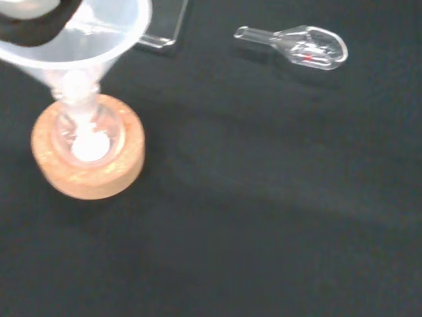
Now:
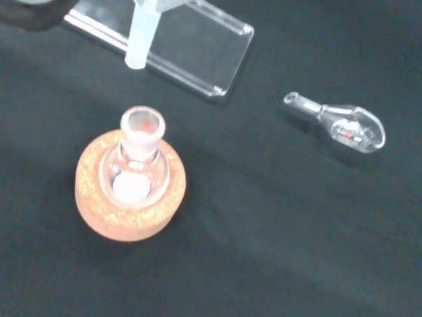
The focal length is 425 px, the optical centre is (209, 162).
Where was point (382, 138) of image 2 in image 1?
[344, 51]
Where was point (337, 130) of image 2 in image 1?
[297, 54]
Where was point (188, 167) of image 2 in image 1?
[148, 121]
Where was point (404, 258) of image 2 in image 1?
[383, 164]
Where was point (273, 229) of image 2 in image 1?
[244, 162]
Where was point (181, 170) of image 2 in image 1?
[137, 122]
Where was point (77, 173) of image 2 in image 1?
[34, 144]
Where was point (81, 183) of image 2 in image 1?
[39, 152]
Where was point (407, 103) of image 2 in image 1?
[367, 13]
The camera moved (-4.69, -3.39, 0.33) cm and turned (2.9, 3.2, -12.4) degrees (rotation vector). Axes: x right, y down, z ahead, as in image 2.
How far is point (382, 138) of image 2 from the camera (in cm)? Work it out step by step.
Same point in image 1: (344, 51)
Lens distortion: small
Corrected for the turn = (344, 51) rotated by (-2.9, -3.2, 12.4) degrees = (335, 103)
Parallax in x = 335 - 382 = -47 px
Pixels from centre = 335 - 209 = 126 px
Depth = (focal length * move right - pixels from centre * move ahead) / parallax = (425 * (-4.69) - 126 * 0.33) / (-47) = (-1993.25 - 41.58) / (-47) = -2034.83 / (-47) = 43.3 cm
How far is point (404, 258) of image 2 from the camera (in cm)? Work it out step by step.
Same point in image 1: (383, 164)
Lens distortion: small
Corrected for the turn = (383, 164) rotated by (-2.9, -3.2, 12.4) degrees = (350, 219)
Parallax in x = 350 - 404 = -54 px
Pixels from centre = 350 - 209 = 141 px
Depth = (focal length * move right - pixels from centre * move ahead) / parallax = (425 * (-4.69) - 141 * 0.33) / (-54) = (-1993.25 - 46.53) / (-54) = -2039.78 / (-54) = 37.8 cm
